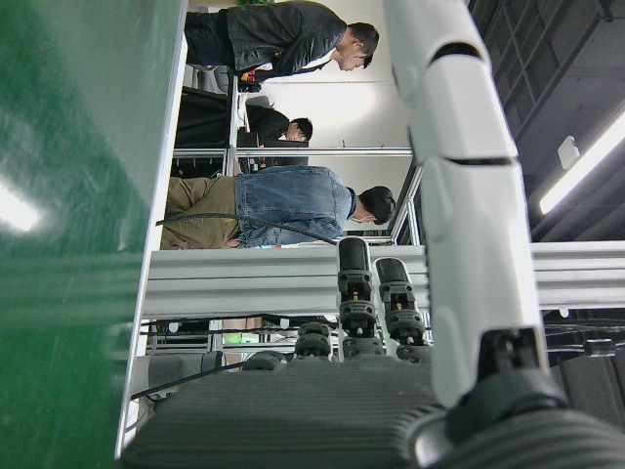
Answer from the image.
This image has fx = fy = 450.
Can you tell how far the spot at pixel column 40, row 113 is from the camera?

16.3 cm.

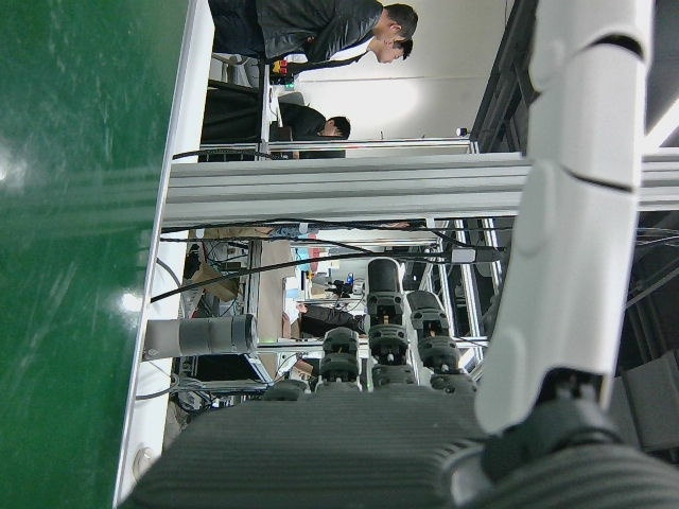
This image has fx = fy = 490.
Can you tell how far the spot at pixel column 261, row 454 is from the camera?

8.7 cm.

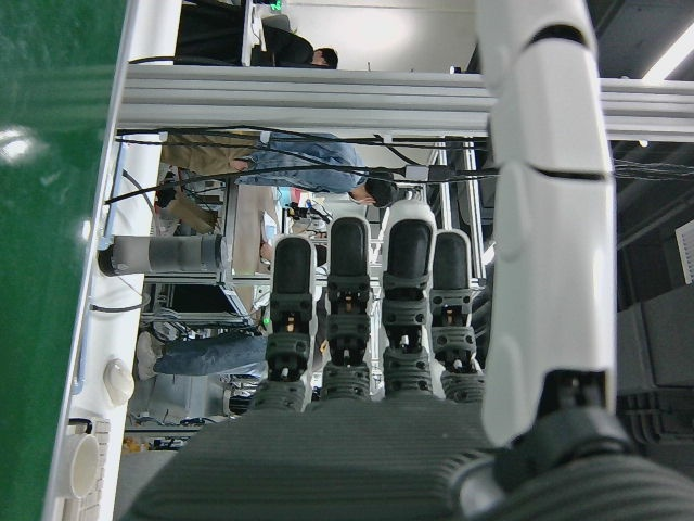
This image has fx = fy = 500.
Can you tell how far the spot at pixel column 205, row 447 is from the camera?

13.6 cm.

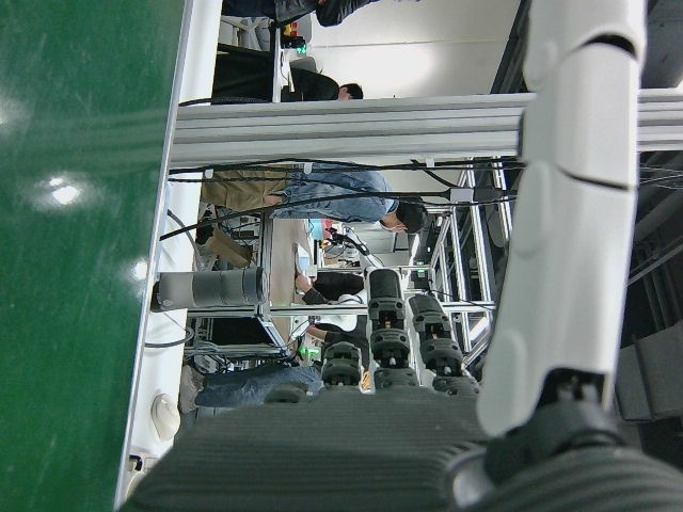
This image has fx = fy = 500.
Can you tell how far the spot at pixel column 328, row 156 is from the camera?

51.4 cm.

